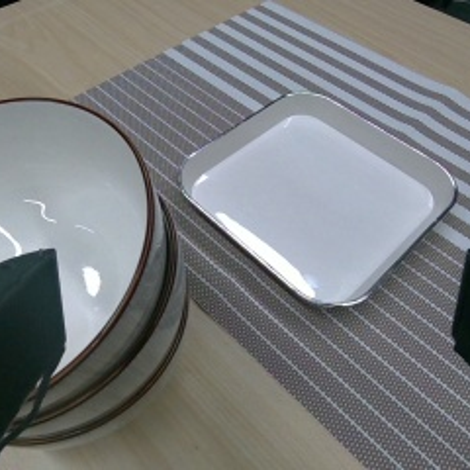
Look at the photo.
Query: Figure out whether the white tray near [320, 192] or the striped grey placemat near [363, 359] is nearer the camera.
Result: the striped grey placemat
Query: Do you know how wide the white tray near [320, 192] is, in mm?
Result: 149 millimetres
Query: Length of the straight line joining the white tray near [320, 192] and the striped grey placemat near [363, 359], in mm?
Result: 121 millimetres
